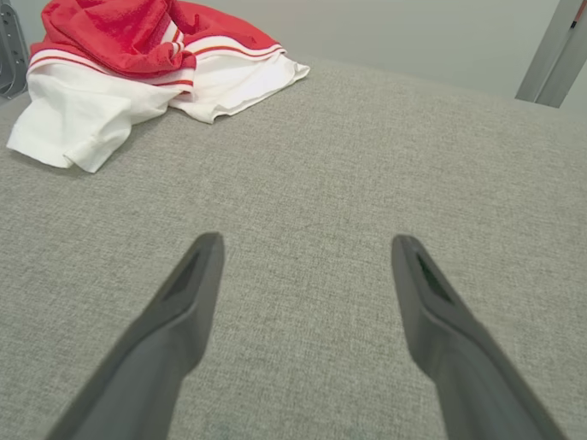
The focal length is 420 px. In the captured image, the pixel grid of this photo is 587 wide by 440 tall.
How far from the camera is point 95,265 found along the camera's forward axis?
0.195m

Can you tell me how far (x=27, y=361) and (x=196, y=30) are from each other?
312 mm

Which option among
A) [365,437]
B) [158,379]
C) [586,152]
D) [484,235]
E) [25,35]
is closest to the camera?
[158,379]

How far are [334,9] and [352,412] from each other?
663mm

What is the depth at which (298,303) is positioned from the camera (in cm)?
18.9

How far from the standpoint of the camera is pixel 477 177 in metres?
0.272

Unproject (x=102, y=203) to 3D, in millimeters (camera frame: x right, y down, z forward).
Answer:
(-104, -9, 224)

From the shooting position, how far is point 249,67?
36.0cm

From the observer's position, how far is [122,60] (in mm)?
294

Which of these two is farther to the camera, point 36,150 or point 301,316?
point 36,150

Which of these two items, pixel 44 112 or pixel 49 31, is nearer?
pixel 44 112

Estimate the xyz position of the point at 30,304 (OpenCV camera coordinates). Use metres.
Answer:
(-0.115, 0.037, 0.179)

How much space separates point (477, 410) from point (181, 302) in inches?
2.18

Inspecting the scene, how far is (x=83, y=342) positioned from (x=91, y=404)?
12.2cm

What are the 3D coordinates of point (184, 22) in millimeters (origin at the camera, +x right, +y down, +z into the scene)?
(-96, -173, 363)

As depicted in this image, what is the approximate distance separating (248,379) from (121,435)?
4.24 inches

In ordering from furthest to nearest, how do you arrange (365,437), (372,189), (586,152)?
1. (586,152)
2. (372,189)
3. (365,437)

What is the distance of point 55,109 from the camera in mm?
264

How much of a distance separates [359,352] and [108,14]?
0.313m

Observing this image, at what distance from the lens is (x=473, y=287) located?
0.669 feet

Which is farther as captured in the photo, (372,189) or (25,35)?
(25,35)

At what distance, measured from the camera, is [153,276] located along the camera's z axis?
19.3 cm

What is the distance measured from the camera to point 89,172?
0.797 ft
